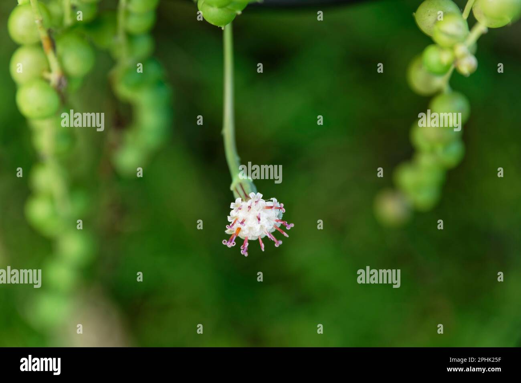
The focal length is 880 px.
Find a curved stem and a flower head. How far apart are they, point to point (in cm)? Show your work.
Curved stem: at (229, 121), depth ≈ 18.7 cm
Flower head: at (255, 221), depth ≈ 17.7 cm
Offset in the image plane ≈ 2.2 cm
Depth offset = 18.7 − 17.7 = 1.0 cm
Total distance = √(offset in the image plane² + depth offset²) = √(2.2² + 1.0²) = 2.4 cm
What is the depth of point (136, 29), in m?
0.197
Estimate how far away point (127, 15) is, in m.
0.195
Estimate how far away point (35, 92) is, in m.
0.186
